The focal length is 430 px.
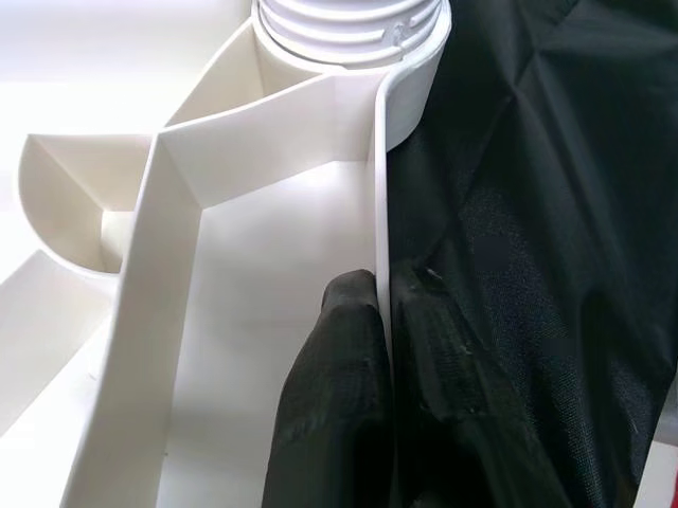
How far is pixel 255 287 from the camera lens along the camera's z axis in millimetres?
156

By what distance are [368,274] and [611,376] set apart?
0.098 metres

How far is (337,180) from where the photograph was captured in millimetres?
174

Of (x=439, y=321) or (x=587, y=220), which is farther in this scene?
(x=587, y=220)

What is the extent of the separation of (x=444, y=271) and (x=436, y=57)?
7.5 cm

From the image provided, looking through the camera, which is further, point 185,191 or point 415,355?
point 185,191

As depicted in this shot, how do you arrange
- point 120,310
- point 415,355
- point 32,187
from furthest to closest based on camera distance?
point 32,187 → point 120,310 → point 415,355

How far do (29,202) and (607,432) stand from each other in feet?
0.641

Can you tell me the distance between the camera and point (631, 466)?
12.4 centimetres

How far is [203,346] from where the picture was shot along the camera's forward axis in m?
0.145

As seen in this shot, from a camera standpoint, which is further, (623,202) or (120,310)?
(623,202)

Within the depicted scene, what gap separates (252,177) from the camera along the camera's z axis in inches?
6.60

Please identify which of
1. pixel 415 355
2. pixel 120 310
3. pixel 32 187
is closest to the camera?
pixel 415 355

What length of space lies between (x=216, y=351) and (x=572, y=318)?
0.119 meters

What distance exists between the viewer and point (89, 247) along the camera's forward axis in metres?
0.162

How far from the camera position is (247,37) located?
160 mm

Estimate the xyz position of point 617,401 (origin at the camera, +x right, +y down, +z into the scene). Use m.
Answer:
(0.084, 0.045, 0.132)

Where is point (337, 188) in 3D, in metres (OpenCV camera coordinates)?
(-0.002, -0.026, 0.173)

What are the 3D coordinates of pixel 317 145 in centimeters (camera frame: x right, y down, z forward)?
(-1.0, -4.1, 16.6)

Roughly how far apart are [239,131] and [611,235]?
0.457 ft

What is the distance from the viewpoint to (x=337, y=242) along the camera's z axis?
0.536 feet

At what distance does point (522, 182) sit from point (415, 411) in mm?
130

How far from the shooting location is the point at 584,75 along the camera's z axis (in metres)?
0.194
